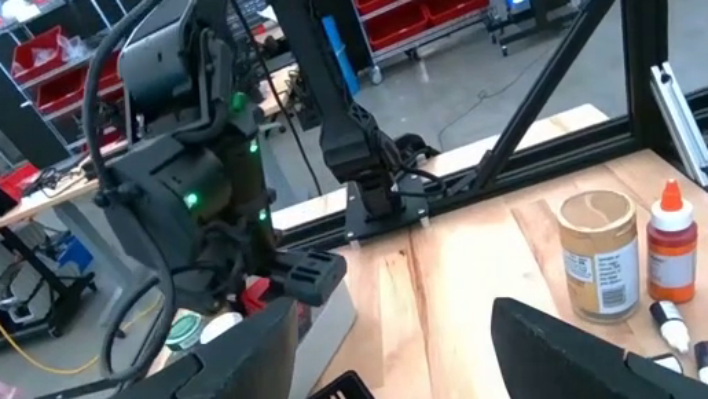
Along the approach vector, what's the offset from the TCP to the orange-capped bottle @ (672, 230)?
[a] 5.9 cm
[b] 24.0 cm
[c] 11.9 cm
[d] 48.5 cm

[b] 24.0 cm

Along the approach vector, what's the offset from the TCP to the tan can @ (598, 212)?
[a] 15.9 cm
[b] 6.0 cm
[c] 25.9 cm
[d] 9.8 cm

[c] 25.9 cm

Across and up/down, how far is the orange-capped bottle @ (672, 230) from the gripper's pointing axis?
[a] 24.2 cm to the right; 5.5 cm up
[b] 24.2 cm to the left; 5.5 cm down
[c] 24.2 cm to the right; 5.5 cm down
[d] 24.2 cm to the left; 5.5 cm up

[c] 24.2 cm to the right; 5.5 cm down

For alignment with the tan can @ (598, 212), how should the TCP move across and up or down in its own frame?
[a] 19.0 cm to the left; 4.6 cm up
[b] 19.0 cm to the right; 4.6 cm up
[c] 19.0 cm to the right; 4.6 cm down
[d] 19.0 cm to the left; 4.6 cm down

[c] 19.0 cm to the right; 4.6 cm down

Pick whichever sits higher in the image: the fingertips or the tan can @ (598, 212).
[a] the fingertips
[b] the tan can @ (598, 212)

[b] the tan can @ (598, 212)

